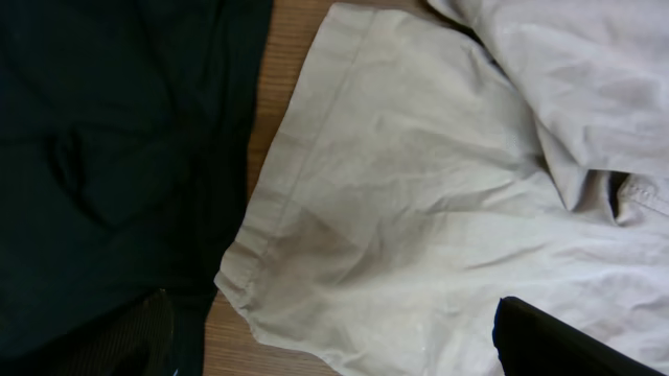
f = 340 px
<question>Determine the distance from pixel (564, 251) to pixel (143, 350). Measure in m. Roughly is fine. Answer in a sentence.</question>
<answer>Measured point to point, pixel (564, 251) and pixel (143, 350) are 0.28 metres apart.</answer>
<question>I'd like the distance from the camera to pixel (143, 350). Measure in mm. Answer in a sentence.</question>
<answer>Relative to the camera, pixel (143, 350) sits at a depth of 82 millimetres.</answer>
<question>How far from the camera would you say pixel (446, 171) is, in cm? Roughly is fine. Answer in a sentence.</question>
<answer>Relative to the camera, pixel (446, 171) sits at a depth of 25 centimetres.</answer>
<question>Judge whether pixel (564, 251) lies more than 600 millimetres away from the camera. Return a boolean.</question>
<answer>false</answer>
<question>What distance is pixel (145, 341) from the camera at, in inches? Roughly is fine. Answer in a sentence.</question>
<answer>The range from the camera to pixel (145, 341) is 3 inches.</answer>
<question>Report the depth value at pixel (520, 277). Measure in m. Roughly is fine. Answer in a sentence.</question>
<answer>Pixel (520, 277) appears at a camera distance of 0.26 metres.</answer>
